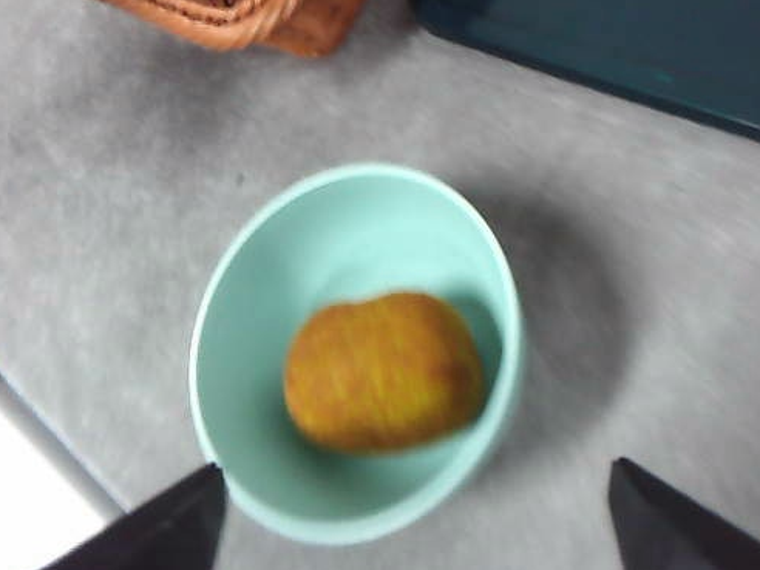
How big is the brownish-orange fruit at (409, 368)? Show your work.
Actual span ≈ 6.9 cm
Opposite edges: (284, 393), (478, 355)
Span in the image = √((478 − 284)² + (393 − 355)²) = 198 px
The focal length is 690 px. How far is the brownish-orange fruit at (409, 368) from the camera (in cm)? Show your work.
Depth = focal length × actual span / span in the image = 690 × 6.9 / 198 = 24.0 cm
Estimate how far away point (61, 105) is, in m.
0.407
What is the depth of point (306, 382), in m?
0.237
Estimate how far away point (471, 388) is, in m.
0.232
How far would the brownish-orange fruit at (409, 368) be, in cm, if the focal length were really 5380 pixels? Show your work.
Depth = focal length × actual span / span in the image = 5380 × 6.9 / 198 = 187.5 cm
